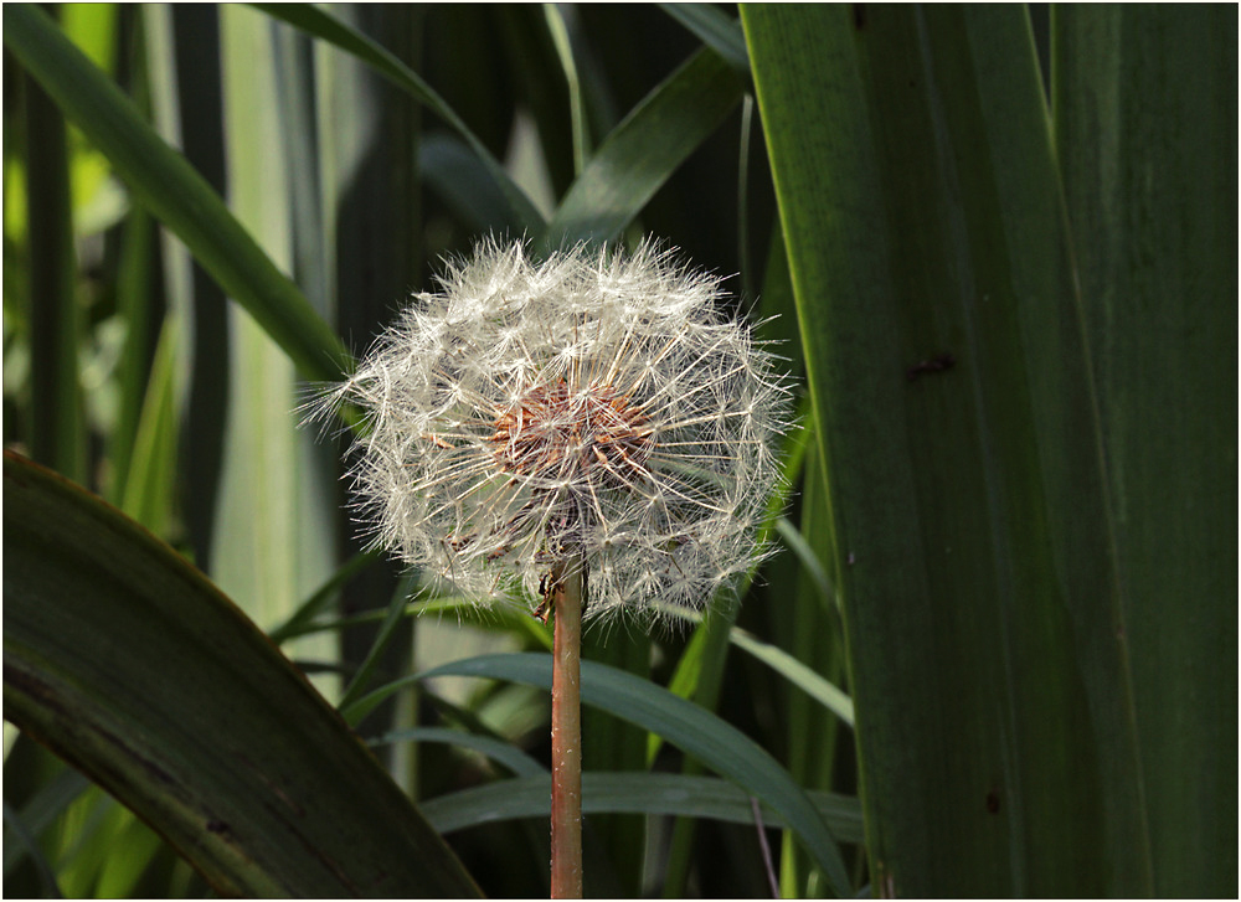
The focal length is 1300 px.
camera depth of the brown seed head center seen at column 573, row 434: 12.3 cm
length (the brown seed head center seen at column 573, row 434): 1.5 cm
